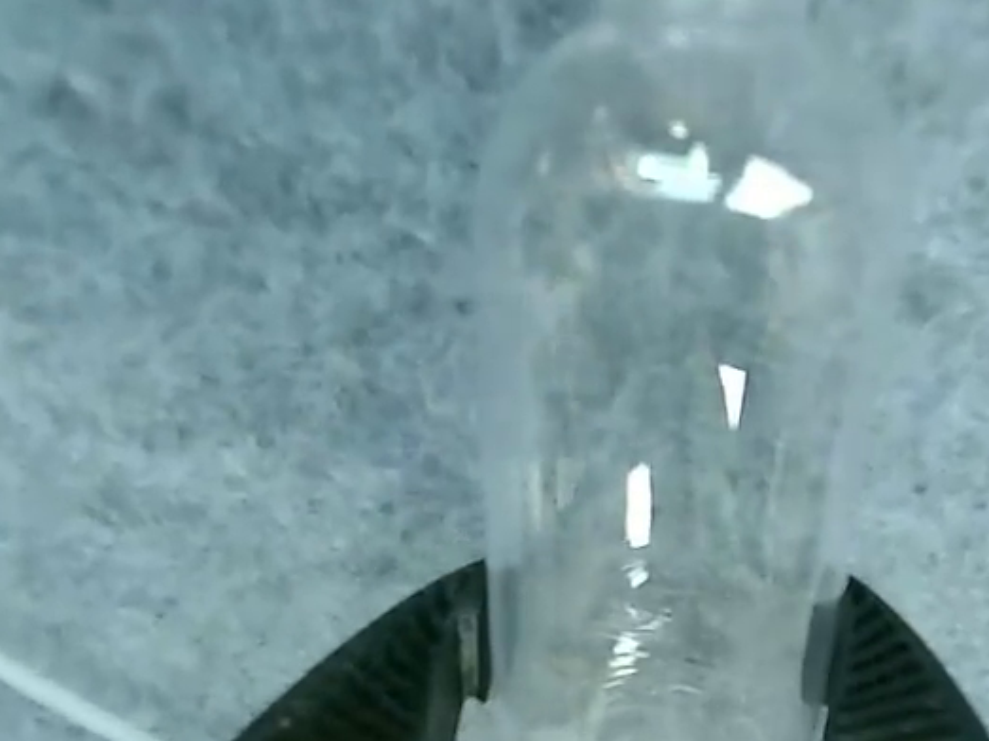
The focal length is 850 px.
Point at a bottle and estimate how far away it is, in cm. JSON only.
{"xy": [683, 205], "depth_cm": 9.8}
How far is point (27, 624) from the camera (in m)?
0.139
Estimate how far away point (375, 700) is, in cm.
9.5
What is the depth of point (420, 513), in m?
0.125
